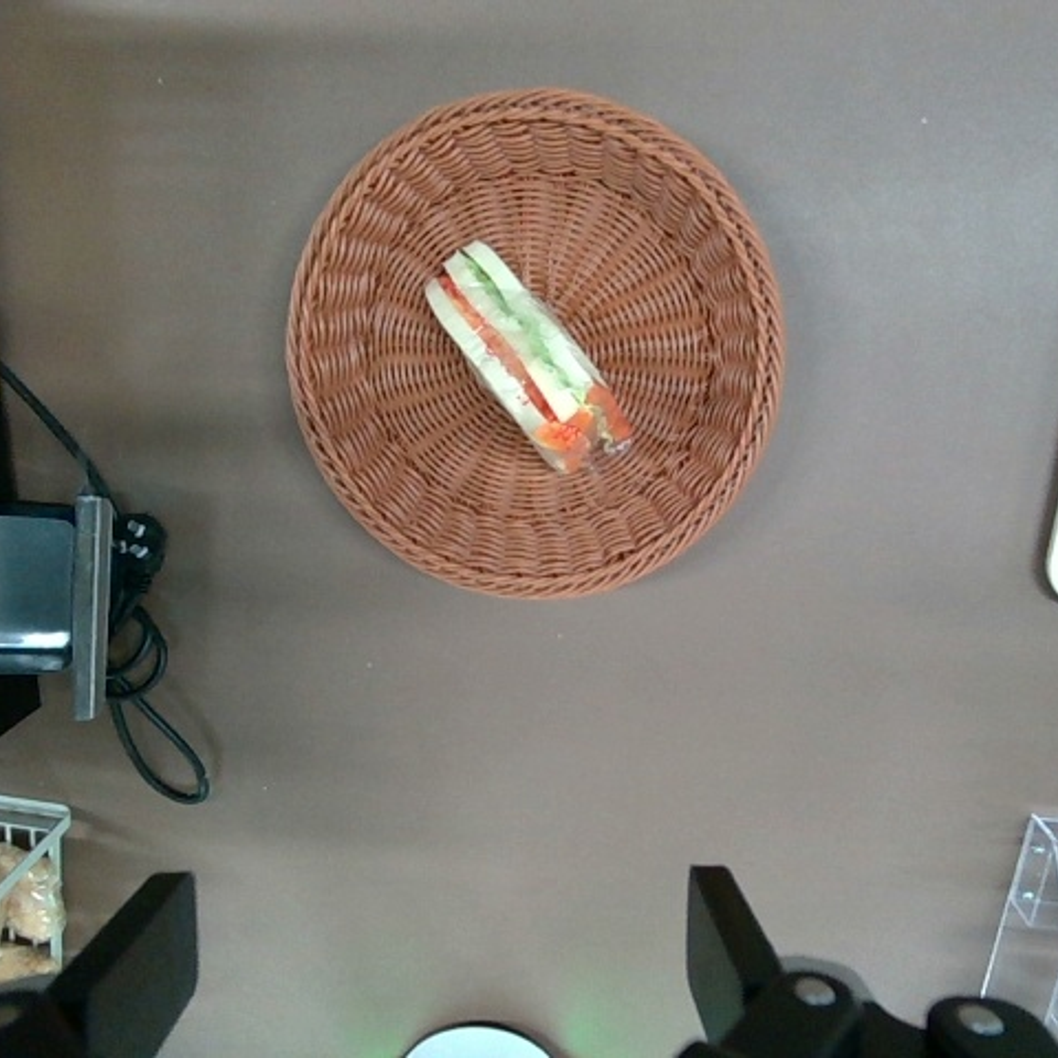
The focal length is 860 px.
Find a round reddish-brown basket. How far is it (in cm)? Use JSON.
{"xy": [362, 419], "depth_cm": 55.0}
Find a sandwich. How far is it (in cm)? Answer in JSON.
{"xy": [525, 389], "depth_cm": 44.8}
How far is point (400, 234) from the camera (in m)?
0.52
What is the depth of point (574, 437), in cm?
44.9
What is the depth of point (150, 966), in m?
0.12
